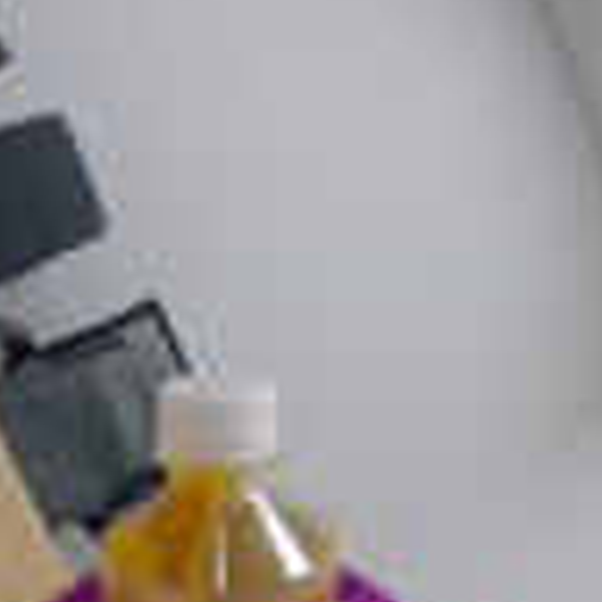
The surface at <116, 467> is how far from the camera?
around 1034 millimetres
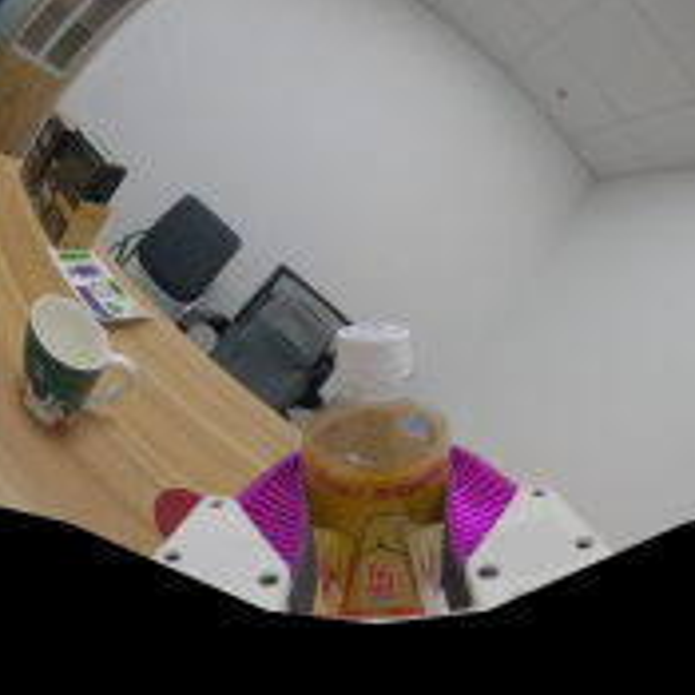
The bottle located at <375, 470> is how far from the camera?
around 96 millimetres
